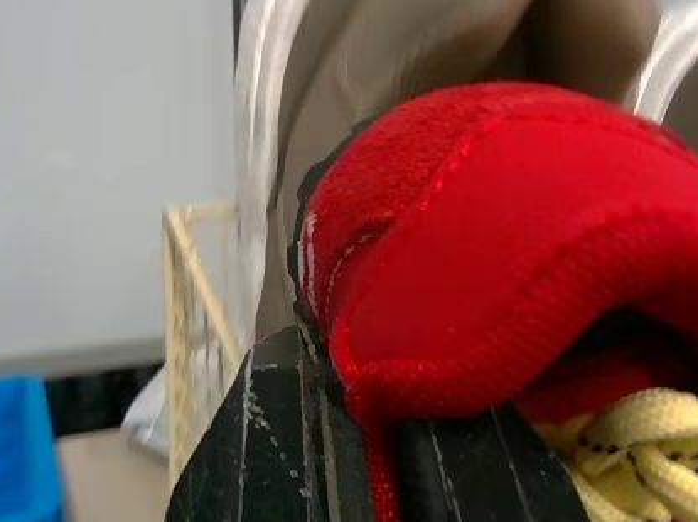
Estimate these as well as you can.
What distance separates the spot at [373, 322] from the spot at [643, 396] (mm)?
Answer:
28
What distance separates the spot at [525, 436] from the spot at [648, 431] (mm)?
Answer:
14
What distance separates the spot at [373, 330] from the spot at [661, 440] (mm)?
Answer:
32
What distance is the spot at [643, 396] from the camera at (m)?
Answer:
0.069
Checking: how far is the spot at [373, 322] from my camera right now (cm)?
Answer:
6.4
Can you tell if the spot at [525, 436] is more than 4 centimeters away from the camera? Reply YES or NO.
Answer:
YES
